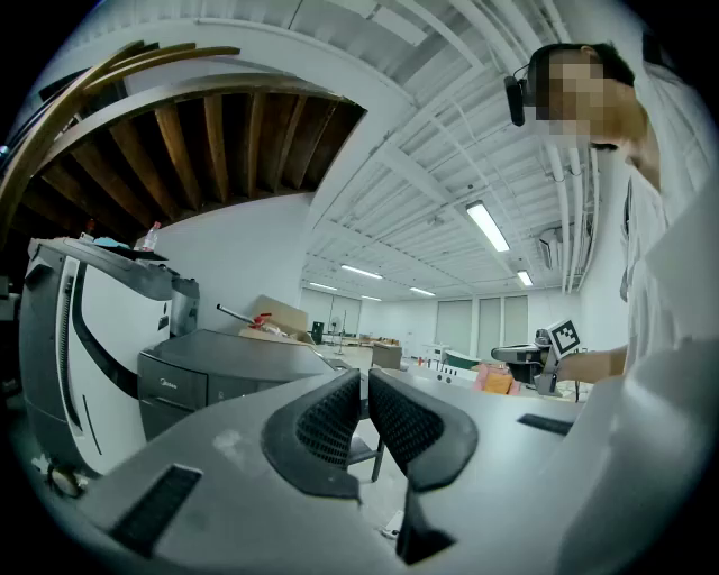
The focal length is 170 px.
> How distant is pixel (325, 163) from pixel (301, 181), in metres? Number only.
0.31
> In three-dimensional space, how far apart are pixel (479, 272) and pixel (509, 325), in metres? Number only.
1.99
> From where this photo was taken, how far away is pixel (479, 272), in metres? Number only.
3.43
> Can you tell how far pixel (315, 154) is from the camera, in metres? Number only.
1.37
